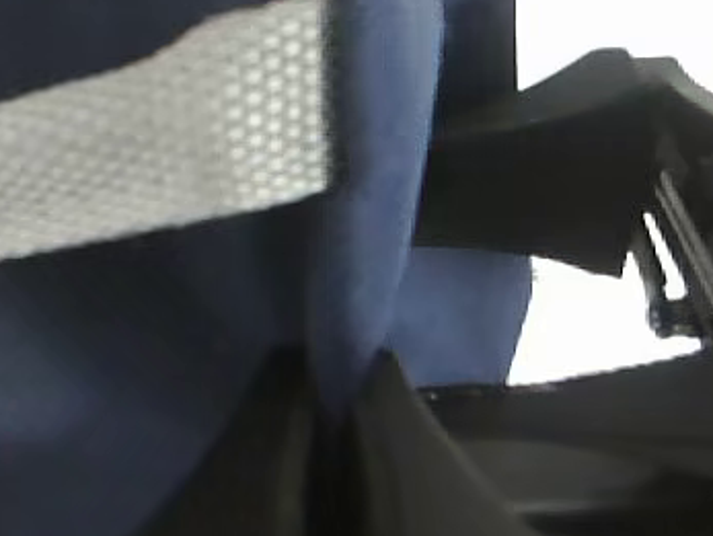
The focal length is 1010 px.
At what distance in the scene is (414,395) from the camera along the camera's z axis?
10.8 cm

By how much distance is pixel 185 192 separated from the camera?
0.103m

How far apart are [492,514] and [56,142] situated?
0.055 meters

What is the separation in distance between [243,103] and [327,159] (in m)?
0.011

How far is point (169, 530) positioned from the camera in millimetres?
79

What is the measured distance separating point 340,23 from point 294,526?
4.8 cm

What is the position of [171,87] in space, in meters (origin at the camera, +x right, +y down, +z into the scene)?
(-0.018, -0.018, 0.098)

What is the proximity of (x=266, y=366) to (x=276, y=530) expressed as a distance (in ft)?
0.112

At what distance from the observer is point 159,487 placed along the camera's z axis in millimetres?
139

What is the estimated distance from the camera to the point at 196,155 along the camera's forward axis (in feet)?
0.331

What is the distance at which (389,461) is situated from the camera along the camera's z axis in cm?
9.3

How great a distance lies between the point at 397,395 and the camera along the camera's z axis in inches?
4.18

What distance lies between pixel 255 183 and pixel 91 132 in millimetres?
17

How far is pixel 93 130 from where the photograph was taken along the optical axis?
3.94 inches

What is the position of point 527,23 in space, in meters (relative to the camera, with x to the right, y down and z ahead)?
(0.077, -0.111, 0.457)

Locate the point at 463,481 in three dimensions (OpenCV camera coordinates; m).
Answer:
(0.009, 0.018, 0.090)

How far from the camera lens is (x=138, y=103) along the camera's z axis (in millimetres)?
99
